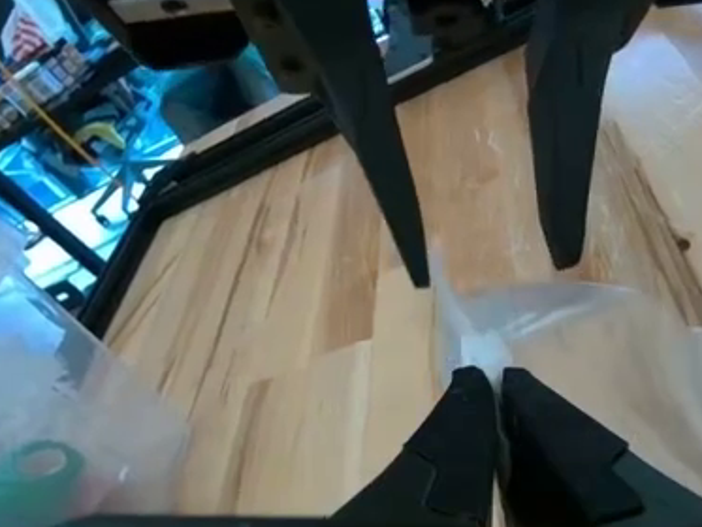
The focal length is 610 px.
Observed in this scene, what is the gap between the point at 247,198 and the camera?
0.597 meters

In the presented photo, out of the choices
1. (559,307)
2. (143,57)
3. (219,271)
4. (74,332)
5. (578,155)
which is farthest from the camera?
(219,271)

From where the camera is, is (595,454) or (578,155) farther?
(578,155)

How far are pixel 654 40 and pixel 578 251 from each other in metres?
0.351

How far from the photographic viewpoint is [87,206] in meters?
3.679

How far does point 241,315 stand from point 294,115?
0.884 feet

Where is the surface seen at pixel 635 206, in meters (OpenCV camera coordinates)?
(0.150, -0.031, 0.308)

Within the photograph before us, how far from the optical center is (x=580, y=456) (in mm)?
67

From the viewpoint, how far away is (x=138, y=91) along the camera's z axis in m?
3.254

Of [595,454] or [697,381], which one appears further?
[697,381]

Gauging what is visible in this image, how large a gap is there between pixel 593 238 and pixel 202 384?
10.45 inches

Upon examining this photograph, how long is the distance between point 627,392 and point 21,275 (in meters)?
0.288

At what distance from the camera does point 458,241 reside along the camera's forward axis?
37.1 cm

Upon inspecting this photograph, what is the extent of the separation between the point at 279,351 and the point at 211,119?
2291mm

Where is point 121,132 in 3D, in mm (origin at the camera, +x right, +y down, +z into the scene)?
(-1203, -688, 3412)

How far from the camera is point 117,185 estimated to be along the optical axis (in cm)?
358.5

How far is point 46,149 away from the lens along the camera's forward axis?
11.195ft

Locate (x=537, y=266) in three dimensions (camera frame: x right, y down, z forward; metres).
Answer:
(0.100, 0.001, 0.317)

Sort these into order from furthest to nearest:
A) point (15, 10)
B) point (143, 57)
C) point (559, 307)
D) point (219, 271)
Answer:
point (15, 10)
point (219, 271)
point (559, 307)
point (143, 57)

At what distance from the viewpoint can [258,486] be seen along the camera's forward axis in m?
0.317

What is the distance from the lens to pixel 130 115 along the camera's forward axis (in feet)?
11.042

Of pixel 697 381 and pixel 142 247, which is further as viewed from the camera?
pixel 142 247

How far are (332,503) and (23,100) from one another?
7.283ft
